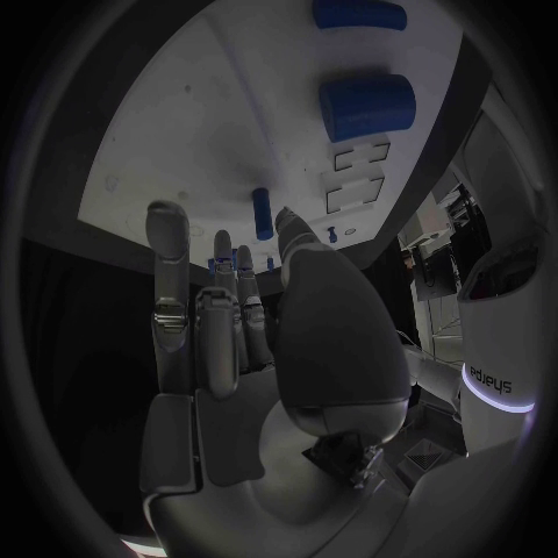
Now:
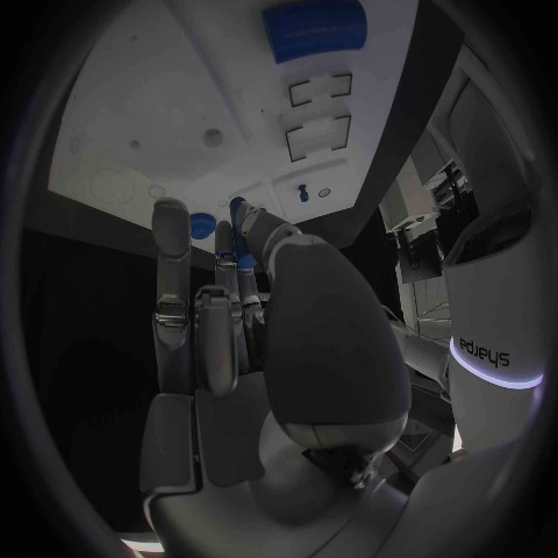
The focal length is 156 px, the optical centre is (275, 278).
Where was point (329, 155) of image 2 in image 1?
[360, 205]
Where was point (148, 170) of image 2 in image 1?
[190, 213]
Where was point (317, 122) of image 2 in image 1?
[354, 183]
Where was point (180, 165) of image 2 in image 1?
[223, 212]
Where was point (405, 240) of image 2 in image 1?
[420, 257]
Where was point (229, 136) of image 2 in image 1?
[274, 192]
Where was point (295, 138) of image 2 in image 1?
[333, 196]
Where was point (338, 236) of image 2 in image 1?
[357, 261]
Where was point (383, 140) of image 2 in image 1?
[406, 186]
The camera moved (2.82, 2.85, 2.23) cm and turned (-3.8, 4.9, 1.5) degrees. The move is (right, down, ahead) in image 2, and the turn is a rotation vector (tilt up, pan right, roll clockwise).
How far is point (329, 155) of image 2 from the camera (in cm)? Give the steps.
Match in image 1: (360, 205)
Lens distortion: too large to triangulate
Depth ≈ 17.9 cm
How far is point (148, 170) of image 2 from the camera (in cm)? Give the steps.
Match in image 1: (190, 213)
Lens distortion: too large to triangulate
Depth ≈ 12.1 cm
